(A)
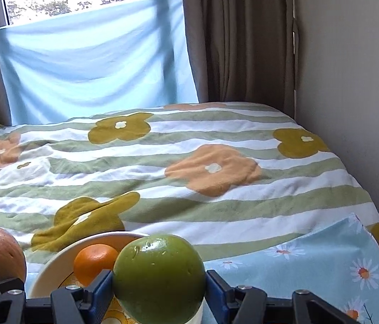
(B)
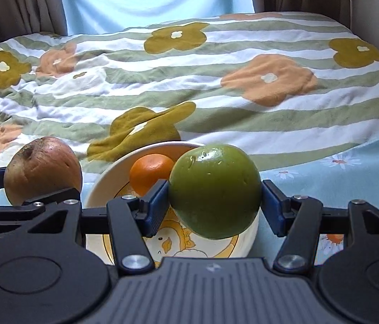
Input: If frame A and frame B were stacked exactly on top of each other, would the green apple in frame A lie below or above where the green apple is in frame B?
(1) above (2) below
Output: (2)
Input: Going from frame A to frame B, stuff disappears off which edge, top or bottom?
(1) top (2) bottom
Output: (1)
